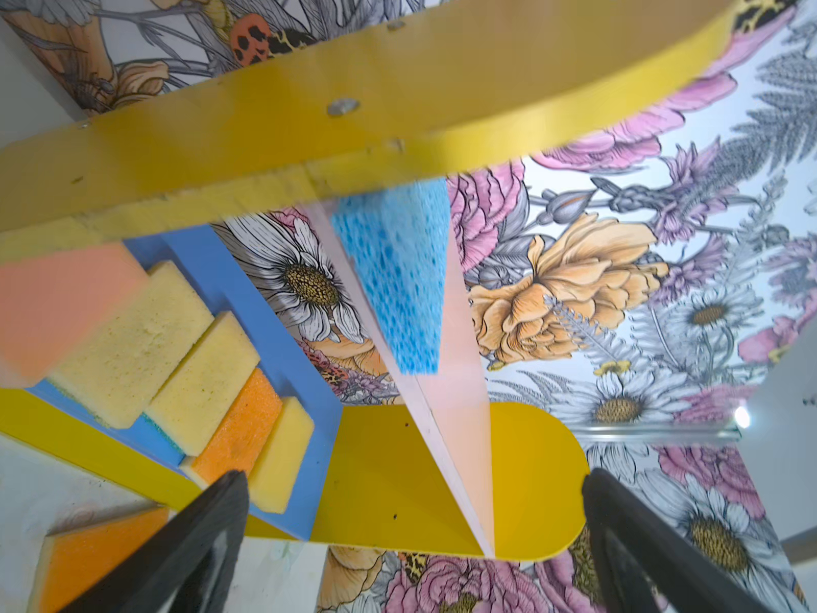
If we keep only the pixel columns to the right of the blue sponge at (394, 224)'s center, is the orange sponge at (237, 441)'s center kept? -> No
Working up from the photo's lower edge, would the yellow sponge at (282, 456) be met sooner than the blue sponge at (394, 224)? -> Yes
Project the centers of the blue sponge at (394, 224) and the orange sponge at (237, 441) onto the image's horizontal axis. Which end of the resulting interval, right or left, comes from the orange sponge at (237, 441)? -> Left
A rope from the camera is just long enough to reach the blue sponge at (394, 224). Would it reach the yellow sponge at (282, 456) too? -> No
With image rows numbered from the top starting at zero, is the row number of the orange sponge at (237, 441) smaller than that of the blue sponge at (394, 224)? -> No
